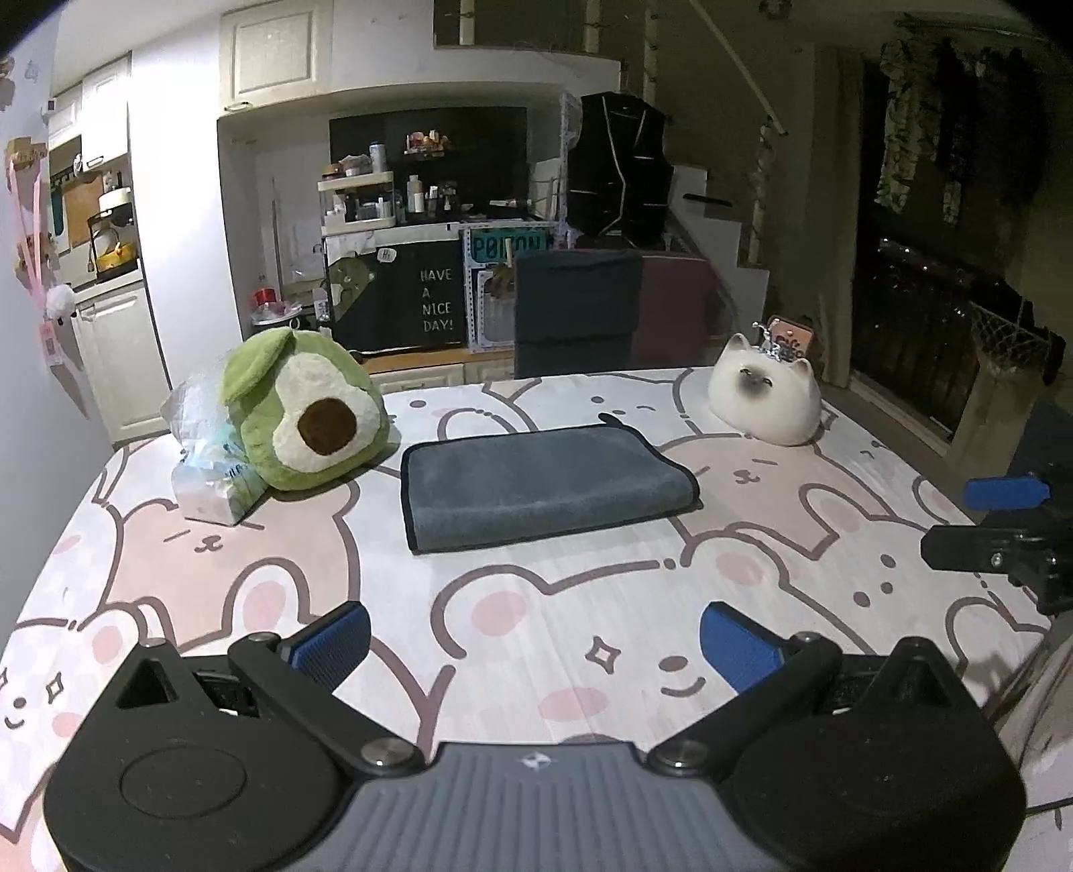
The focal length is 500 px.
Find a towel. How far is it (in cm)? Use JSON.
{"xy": [547, 485], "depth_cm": 53.4}
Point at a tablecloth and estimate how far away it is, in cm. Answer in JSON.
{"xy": [603, 591], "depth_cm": 43.1}
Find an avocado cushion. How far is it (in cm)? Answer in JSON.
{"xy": [302, 416], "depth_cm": 50.5}
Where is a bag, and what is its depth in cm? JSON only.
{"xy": [200, 462], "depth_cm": 45.2}
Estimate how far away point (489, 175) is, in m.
2.122
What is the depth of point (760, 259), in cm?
235.3
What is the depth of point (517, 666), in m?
0.366
